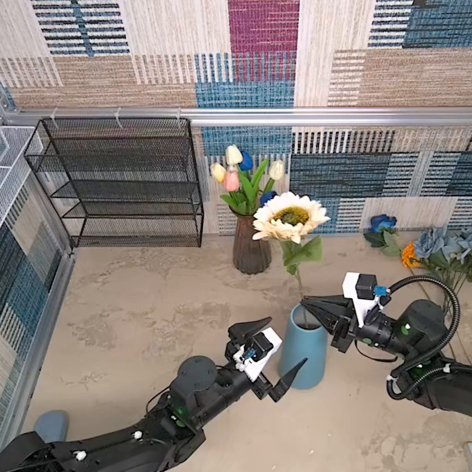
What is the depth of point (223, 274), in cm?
115.6
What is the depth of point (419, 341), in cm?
66.1
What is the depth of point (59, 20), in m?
0.819
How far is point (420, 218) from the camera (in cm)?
126.3
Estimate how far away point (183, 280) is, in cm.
114.6
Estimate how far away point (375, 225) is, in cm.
122.5
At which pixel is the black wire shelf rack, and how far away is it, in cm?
(116, 181), 112.9 cm
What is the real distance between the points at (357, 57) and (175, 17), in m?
0.369
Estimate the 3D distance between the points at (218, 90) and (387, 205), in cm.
56.8
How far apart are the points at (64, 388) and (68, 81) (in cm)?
65.6
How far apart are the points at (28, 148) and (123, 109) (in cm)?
21.4
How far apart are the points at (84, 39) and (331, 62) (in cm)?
49.6
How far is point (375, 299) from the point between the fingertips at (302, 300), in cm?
13.7
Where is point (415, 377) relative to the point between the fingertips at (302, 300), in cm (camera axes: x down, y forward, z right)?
11.6, -8.6, 16.6
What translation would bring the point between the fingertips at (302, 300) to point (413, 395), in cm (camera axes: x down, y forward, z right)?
14.4, -8.7, 16.4
